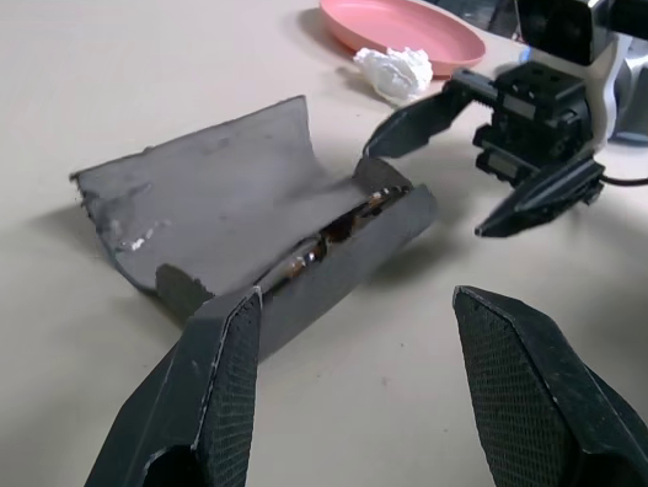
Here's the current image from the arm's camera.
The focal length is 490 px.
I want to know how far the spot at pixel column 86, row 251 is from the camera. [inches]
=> roughly 9 in
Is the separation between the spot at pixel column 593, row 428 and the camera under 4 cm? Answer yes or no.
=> no
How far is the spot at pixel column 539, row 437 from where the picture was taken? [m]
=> roughly 0.07 m
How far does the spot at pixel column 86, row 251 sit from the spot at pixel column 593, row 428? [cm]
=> roughly 22 cm
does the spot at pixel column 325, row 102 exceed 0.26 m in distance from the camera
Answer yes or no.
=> yes
